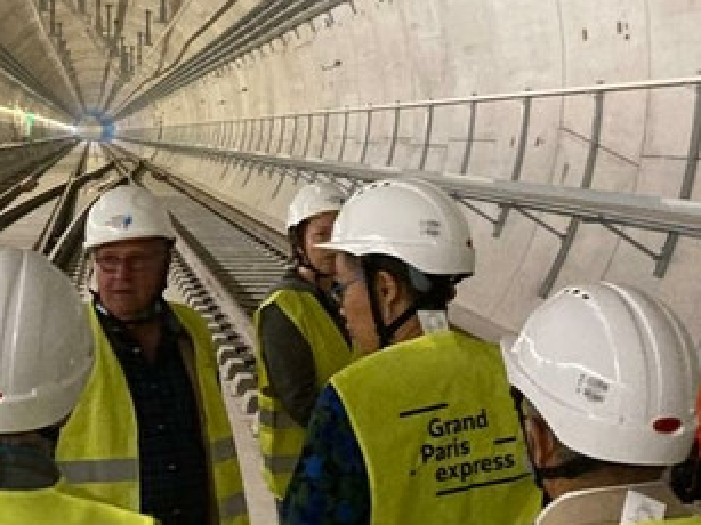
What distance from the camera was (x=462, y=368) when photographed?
99.5 inches

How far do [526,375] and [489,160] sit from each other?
9530 mm

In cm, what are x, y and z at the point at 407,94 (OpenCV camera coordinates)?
(75, -224, 1423)

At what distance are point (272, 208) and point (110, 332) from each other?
17402mm

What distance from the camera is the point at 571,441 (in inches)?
72.0

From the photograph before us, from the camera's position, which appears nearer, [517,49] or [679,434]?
[679,434]

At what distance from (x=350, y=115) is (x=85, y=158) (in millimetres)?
39264

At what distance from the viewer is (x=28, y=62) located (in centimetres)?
3881

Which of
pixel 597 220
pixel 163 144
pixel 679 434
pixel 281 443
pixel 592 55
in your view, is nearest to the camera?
pixel 679 434

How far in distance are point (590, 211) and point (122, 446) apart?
202 inches

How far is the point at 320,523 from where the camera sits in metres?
2.36

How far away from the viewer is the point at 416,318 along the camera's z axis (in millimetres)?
2829

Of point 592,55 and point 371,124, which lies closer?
point 592,55

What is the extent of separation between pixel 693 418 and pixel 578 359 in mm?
202

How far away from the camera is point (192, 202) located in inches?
974

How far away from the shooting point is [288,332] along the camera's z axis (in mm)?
3623

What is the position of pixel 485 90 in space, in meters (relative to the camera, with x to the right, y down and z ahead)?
(1.43, -1.86, 11.59)

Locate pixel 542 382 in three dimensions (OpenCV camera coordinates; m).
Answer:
(0.32, 0.20, 1.91)

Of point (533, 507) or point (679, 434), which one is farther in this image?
point (533, 507)

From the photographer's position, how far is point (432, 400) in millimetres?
2449

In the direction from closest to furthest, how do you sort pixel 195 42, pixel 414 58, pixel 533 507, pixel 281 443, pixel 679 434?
pixel 679 434
pixel 533 507
pixel 281 443
pixel 414 58
pixel 195 42

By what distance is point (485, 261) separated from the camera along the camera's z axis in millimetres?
10652

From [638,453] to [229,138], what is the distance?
29690 mm
